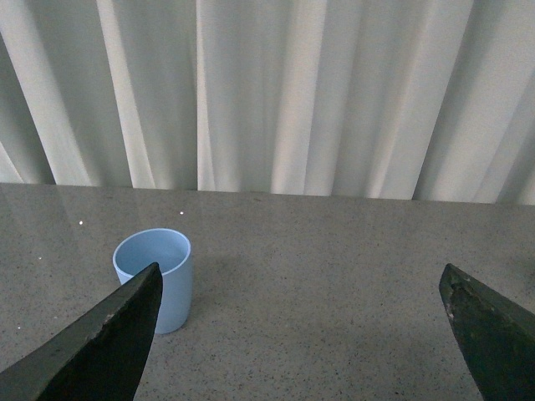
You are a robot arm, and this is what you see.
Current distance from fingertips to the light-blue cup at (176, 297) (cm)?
28.3 cm

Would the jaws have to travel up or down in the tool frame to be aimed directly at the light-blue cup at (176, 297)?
down

